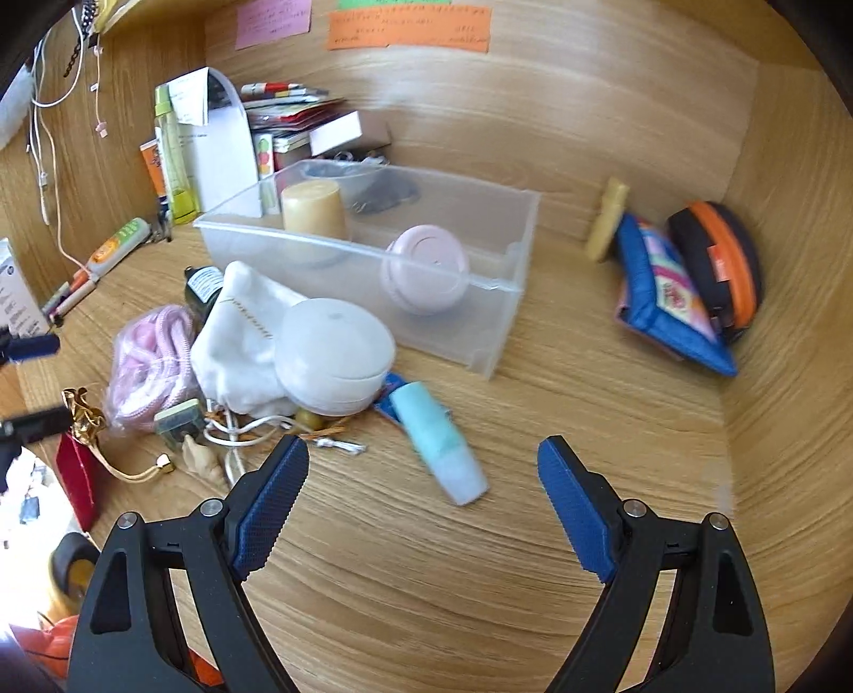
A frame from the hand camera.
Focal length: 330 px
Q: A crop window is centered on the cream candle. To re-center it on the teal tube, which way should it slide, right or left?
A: right
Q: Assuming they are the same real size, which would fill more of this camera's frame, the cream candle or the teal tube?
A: the teal tube
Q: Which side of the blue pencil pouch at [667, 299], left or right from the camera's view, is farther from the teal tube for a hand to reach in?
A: right
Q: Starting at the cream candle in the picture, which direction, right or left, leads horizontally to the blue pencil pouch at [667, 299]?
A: right
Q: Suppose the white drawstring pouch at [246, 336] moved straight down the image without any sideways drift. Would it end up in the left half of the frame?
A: yes
